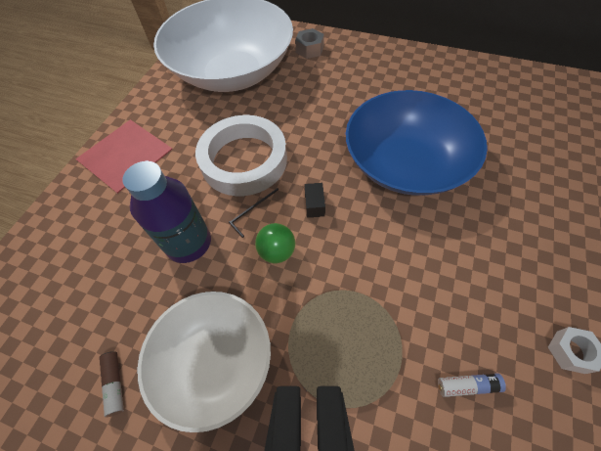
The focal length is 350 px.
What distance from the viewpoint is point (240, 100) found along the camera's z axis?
0.481 metres

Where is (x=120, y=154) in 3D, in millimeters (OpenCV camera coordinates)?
(-226, -90, 437)

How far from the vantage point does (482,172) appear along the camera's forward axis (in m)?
0.403

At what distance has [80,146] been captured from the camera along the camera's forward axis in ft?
4.593

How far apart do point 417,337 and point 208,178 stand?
0.272 m

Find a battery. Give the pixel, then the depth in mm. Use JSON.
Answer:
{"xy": [471, 384], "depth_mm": 280}

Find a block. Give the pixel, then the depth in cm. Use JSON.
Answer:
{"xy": [315, 200], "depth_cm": 36.9}

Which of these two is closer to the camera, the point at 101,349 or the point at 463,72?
the point at 101,349

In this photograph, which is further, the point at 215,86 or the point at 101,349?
the point at 215,86

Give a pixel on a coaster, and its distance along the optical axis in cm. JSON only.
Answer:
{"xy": [346, 346], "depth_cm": 30.8}

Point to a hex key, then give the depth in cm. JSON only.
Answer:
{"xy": [232, 222], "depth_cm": 38.0}

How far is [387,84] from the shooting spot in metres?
0.485

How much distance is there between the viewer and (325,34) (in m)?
0.549

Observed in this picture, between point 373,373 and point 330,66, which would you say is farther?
point 330,66

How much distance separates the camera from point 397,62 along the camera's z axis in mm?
508

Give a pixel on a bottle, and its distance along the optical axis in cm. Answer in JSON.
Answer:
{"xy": [166, 212], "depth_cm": 29.0}

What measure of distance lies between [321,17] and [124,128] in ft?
1.372

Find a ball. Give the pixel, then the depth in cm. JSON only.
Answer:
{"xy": [275, 243], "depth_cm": 32.5}

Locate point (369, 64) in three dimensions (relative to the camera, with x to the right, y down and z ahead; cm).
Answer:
(10.2, -23.6, 50.9)

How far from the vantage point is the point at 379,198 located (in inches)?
15.38

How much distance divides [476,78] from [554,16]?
179 millimetres

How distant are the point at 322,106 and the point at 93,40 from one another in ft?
6.089

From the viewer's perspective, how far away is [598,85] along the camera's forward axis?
0.467m
